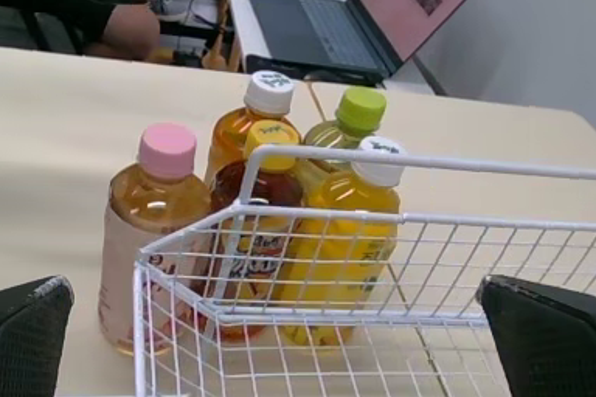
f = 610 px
- If the picture were gradually cropped from its right side, which of the white cap at 270,89 or the pink cap at 166,149 would survive longer?
= the pink cap
- Horizontally in the camera view, the space between the white cap at 270,89 and the laptop lies on which side of the laptop, right or left?
= left
- Suppose wrapping paper unrolled sideways across the frame reached the laptop first and the pink cap at 166,149 second. Which edge, right or left, did it start at?
= right
